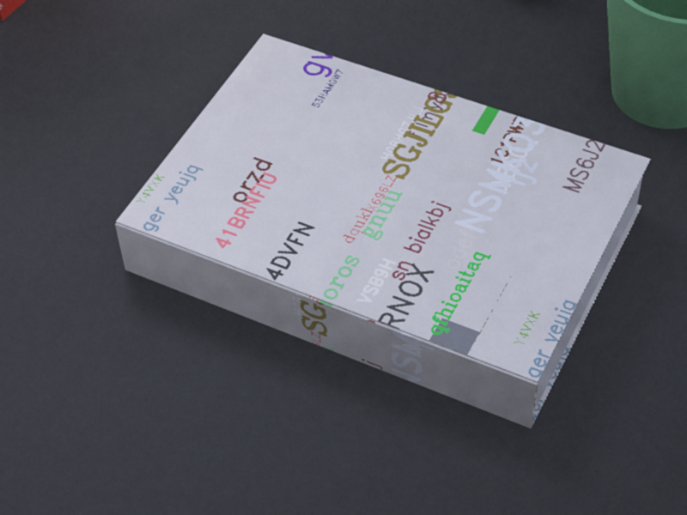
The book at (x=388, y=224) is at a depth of 69 cm.
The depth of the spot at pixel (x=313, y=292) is 66 cm.
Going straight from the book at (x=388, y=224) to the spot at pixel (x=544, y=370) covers 10 cm.
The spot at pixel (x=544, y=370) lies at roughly 65 cm from the camera.
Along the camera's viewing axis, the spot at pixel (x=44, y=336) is 69 cm out.
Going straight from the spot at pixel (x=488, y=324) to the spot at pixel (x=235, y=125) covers 17 cm.
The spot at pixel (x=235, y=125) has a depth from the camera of 73 cm.
